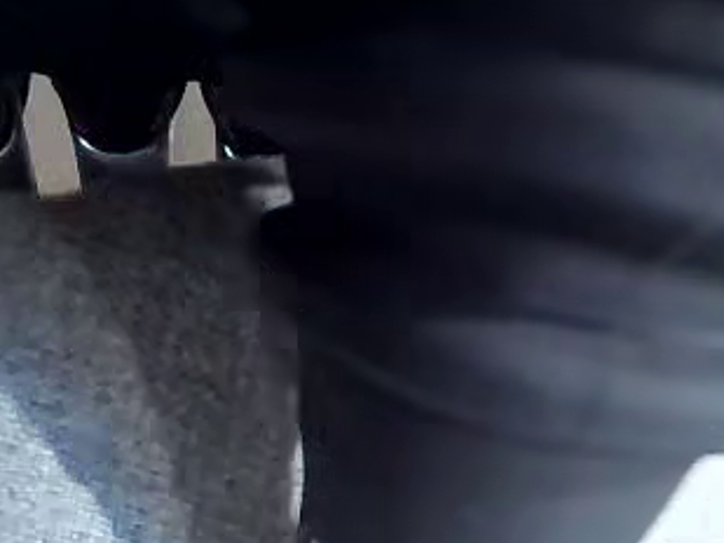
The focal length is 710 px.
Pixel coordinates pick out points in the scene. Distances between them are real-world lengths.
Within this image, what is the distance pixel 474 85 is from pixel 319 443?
3.7 cm

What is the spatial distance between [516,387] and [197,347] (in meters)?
0.051

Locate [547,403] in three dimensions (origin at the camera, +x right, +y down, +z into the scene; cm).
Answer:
(1.5, 1.1, 6.0)

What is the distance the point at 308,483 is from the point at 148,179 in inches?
2.34

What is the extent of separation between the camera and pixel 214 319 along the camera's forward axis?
99 millimetres

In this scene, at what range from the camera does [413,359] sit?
64 millimetres

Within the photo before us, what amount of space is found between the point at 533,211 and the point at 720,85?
0.048 feet

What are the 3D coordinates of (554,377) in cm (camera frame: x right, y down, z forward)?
(1.6, 0.9, 6.1)

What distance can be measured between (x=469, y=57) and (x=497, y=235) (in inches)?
0.50

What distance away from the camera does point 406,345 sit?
2.54 inches

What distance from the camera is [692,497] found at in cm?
11.4

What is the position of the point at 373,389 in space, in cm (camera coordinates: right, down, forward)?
(0.1, 1.1, 6.6)

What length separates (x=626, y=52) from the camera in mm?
55

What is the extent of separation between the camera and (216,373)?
9.6 centimetres

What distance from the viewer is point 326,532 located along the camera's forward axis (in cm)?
7.5

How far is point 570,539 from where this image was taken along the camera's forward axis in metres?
0.064

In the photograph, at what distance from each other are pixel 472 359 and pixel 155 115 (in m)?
0.077

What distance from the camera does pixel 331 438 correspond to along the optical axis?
70mm
